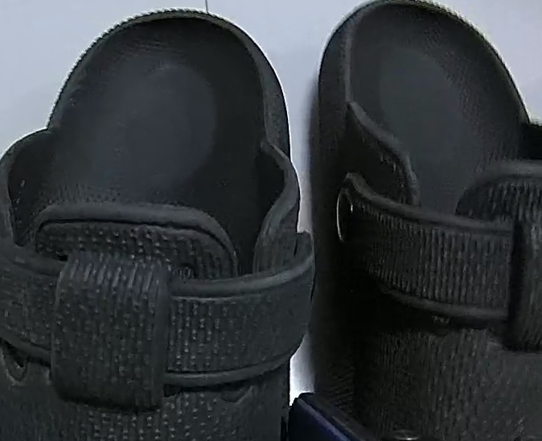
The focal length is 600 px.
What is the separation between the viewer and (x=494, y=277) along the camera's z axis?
0.425 ft

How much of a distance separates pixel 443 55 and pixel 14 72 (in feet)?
0.669

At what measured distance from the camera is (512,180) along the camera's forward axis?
0.417 feet

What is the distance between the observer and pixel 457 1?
0.330 m

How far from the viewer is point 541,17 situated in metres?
0.335

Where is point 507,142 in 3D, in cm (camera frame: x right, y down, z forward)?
(9.2, -3.0, 21.7)

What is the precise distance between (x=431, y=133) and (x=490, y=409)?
115mm

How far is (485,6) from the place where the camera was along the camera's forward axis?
33.2 centimetres

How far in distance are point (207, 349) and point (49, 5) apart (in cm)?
26.3

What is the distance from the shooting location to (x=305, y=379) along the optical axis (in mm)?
213

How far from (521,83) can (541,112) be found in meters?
0.020

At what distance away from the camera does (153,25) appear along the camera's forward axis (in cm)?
21.4

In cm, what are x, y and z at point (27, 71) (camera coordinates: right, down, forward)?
(-11.9, -7.7, 27.7)

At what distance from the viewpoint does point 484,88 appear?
227 millimetres

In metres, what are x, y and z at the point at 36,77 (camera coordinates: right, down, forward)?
(-0.114, -0.073, 0.275)

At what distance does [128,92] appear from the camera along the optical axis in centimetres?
20.7

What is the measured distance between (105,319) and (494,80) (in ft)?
0.613

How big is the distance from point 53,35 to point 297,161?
14.6 cm
